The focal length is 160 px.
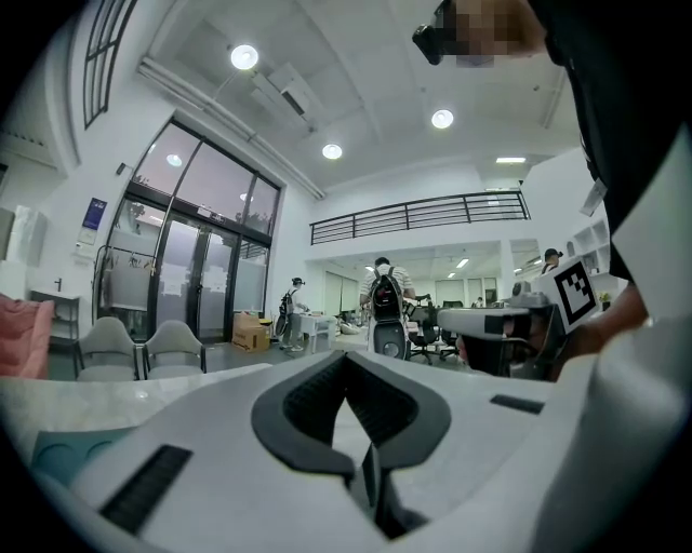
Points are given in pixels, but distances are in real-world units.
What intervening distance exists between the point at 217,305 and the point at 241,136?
4.092m

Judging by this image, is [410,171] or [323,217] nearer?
[410,171]

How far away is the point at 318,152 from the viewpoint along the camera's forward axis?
4.623 metres

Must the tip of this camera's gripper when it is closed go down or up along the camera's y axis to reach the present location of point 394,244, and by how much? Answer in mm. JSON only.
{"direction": "up", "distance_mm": 803}

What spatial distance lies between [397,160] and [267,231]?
4628mm

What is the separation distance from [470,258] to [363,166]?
4.575m

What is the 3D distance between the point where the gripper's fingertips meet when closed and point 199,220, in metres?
4.155

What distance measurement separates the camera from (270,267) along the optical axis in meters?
4.309

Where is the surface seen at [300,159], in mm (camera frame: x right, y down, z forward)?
(-1508, -3829, 4737)

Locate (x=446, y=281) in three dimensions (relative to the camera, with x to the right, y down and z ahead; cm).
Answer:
(472.5, 39.2, 693.5)

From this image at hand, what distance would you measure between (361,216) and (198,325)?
5.044m

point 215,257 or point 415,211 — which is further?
point 415,211

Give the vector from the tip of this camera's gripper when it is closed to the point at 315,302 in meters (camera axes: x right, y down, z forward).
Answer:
(-1.097, 1.043, 5.736)

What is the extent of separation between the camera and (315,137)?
407.8 cm

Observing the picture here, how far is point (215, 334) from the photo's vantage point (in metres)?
2.936

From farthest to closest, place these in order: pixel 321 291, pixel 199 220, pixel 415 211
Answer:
pixel 321 291
pixel 415 211
pixel 199 220

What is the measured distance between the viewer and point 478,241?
316.6cm

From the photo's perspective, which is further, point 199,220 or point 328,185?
point 328,185

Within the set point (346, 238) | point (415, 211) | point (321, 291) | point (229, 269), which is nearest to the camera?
point (229, 269)

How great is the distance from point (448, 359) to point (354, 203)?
5.006m

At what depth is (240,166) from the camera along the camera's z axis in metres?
3.482

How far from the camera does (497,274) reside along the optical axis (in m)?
5.931

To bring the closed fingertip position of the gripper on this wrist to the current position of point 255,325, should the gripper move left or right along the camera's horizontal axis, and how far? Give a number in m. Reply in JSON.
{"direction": "left", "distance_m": 1.978}

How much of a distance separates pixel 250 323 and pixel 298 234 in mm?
3104

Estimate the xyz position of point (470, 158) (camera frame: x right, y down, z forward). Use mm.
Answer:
(3835, -3512, 3623)

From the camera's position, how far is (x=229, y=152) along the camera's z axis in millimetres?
3075

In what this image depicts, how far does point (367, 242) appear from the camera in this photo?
4530mm
